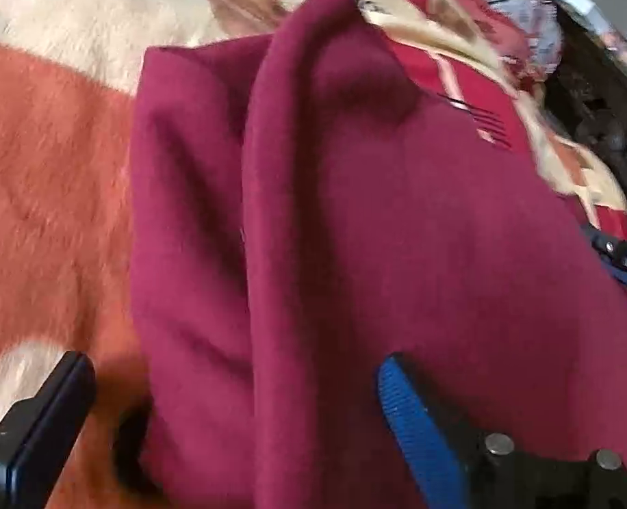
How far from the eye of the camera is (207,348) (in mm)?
104

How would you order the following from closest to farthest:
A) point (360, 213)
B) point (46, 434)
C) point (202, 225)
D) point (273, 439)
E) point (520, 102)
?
point (46, 434), point (273, 439), point (202, 225), point (360, 213), point (520, 102)

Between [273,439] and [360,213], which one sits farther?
[360,213]

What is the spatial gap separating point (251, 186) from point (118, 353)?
0.07 m

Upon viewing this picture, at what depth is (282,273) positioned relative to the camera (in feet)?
0.37

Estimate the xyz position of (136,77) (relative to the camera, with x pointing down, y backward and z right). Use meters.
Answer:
(-0.068, -0.140, -0.065)

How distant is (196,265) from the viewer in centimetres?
11.0

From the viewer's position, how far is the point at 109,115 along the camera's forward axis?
13.4 cm

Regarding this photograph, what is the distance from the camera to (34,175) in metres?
0.12

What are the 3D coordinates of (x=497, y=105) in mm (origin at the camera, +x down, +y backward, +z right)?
(-144, -376, 190)

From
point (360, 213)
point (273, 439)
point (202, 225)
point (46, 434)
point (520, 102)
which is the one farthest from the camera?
point (520, 102)

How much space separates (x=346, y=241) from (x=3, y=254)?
109 mm

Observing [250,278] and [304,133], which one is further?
[304,133]

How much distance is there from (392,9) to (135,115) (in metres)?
0.37

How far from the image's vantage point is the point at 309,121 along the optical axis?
138mm

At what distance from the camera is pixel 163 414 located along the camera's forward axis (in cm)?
10.3

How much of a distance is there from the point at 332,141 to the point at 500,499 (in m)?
0.12

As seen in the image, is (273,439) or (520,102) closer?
(273,439)

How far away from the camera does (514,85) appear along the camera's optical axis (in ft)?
1.58

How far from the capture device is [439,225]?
6.38 inches

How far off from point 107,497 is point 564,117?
54.49 inches

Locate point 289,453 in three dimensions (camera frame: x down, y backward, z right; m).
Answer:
(0.048, -0.093, -0.004)

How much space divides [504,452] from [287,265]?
0.07 m
